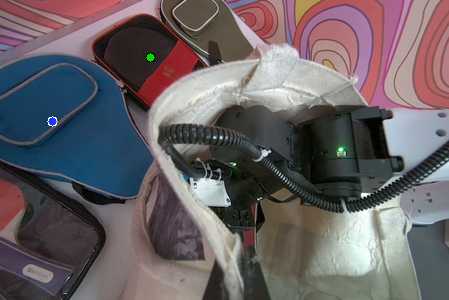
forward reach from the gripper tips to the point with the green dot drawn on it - 375 millimeters
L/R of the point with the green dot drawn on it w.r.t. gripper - Left
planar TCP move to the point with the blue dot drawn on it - Left by 283 millimeters; up by 1 millimeter
